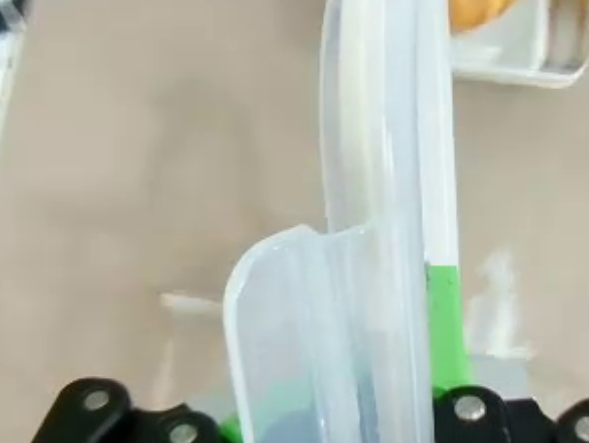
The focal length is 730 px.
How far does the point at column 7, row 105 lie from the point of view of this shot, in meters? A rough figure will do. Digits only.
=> 0.47
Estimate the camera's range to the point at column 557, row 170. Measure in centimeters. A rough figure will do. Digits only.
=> 57
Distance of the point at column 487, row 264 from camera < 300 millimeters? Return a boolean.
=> false
